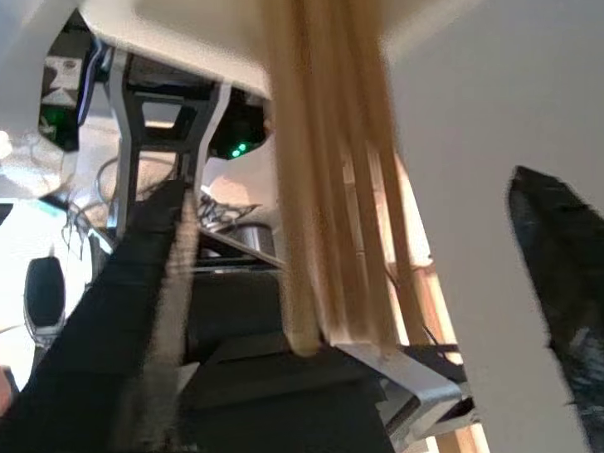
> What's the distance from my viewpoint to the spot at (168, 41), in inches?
5.1 inches
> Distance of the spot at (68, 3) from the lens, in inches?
19.9 inches
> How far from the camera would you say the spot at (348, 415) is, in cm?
43.6 centimeters
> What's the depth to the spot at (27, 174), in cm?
78.3 centimeters
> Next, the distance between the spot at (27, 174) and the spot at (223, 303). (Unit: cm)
46.6 centimeters
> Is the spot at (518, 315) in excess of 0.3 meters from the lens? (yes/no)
no
